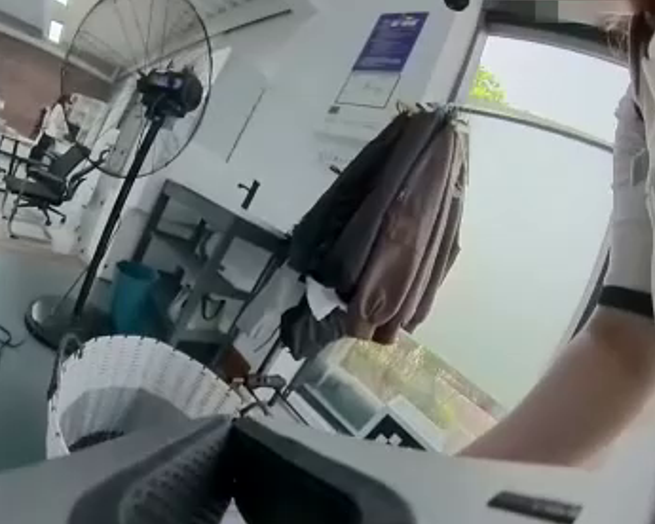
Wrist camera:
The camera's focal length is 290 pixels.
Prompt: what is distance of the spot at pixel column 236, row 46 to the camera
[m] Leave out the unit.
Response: 2.23

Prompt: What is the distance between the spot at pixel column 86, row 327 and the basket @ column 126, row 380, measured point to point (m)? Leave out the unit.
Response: 0.62

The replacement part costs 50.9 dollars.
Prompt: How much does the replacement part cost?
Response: The replacement part costs 50.9 dollars.

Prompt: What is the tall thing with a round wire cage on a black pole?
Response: A standing fan

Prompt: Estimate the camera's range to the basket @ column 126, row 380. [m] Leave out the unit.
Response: 0.51

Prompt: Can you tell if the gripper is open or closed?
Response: No, it isn't clear

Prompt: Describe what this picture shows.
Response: A tilted view of a workspace shows a standing fan, a white woven basket, grey shelves, dark clothes hanging up, an office chair in the background and a person's arm on the right.

